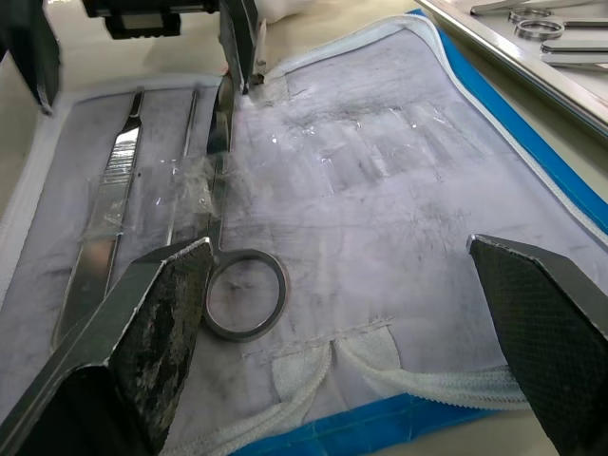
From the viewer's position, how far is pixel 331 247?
0.358ft

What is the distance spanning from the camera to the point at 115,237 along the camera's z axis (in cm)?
11.2

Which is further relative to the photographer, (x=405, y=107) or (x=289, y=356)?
(x=405, y=107)

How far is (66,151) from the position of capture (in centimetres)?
14.1

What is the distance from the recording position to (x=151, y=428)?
0.202 ft

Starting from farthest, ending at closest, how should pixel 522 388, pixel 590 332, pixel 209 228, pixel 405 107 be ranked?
pixel 405 107, pixel 209 228, pixel 522 388, pixel 590 332

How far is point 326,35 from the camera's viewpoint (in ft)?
0.655

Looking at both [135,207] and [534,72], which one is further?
[534,72]

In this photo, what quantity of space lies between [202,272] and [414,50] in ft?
0.449

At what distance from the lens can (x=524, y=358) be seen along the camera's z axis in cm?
8.2

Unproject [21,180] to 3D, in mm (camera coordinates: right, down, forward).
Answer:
(-102, -17, 134)

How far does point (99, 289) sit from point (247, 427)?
0.054 m

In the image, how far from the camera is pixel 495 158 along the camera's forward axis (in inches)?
4.86

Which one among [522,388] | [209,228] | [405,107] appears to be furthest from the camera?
[405,107]

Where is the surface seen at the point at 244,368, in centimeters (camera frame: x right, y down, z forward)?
(-1.4, 3.4, 8.8)

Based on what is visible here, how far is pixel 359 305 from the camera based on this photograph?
9.7cm

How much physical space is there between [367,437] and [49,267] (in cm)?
9.6

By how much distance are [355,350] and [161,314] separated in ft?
0.147

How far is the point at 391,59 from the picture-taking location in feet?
0.542

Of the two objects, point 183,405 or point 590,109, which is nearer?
point 183,405

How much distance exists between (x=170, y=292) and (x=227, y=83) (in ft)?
0.379

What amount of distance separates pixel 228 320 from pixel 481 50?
16.5cm

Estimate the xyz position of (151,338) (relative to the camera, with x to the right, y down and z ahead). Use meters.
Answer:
(-0.026, 0.019, 0.064)
